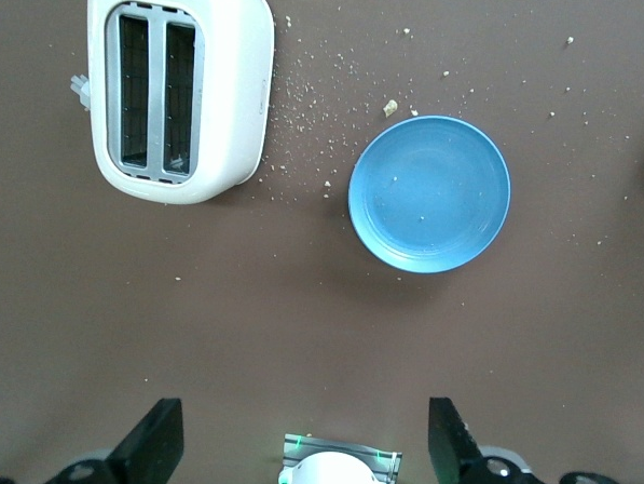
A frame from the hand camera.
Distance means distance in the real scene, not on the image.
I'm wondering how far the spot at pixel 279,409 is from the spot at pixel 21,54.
609 mm
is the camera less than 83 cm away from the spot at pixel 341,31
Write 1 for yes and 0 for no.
1
